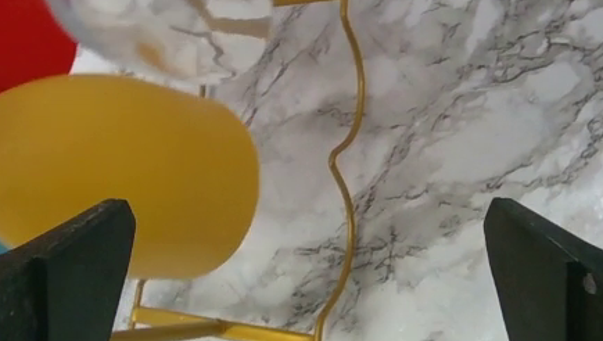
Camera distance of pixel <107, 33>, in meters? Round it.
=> Maybe 0.23 m.
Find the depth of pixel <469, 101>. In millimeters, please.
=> 393 mm or so.
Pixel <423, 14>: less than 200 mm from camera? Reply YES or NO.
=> NO
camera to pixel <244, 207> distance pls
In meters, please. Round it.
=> The camera is 0.25 m from pixel <244, 207>.
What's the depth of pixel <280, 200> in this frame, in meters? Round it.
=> 0.45 m, roughly.
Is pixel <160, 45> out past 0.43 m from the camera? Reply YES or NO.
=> NO
